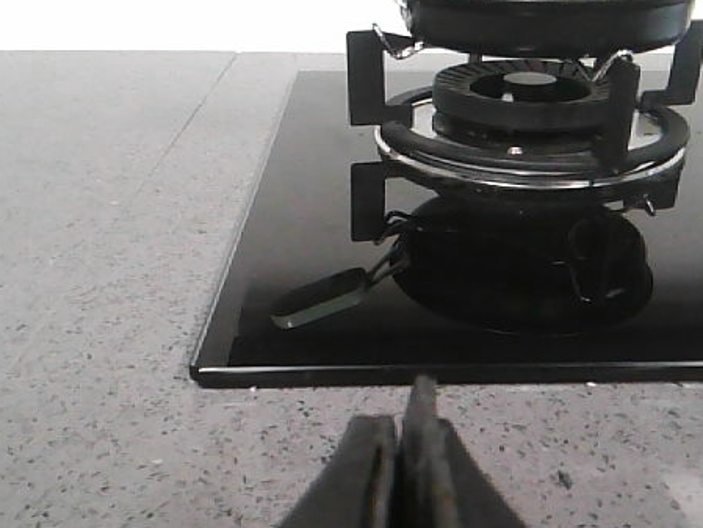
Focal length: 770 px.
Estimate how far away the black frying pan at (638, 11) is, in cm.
36.7
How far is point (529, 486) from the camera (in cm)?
20.2
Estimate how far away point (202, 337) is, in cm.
26.0
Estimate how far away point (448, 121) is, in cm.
42.0
